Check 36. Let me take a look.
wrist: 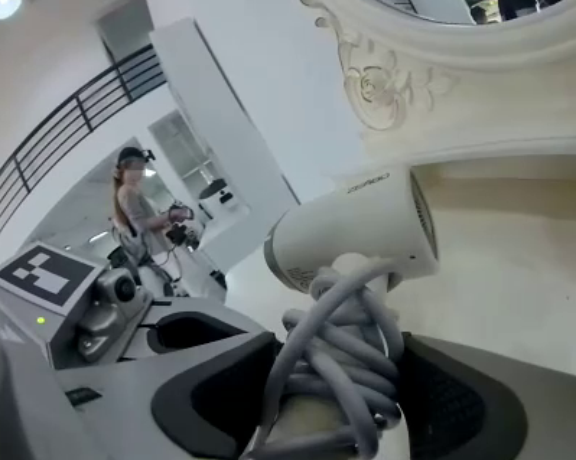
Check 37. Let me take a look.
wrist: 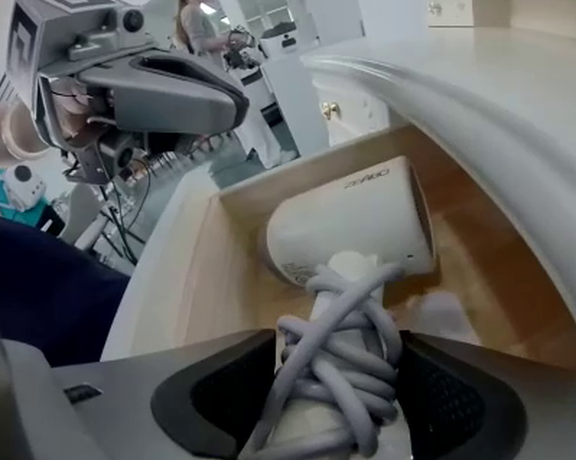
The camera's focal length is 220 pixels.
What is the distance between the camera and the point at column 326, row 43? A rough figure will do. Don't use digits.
ninety-five centimetres
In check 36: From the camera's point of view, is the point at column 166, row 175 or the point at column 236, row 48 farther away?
the point at column 166, row 175
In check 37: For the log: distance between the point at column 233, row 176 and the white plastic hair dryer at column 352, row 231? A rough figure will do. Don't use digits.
two hundred thirty-five centimetres
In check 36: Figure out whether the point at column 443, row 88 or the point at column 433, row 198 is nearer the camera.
the point at column 443, row 88
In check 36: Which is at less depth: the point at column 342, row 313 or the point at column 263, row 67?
the point at column 342, row 313
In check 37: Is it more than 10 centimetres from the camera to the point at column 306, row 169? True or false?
true
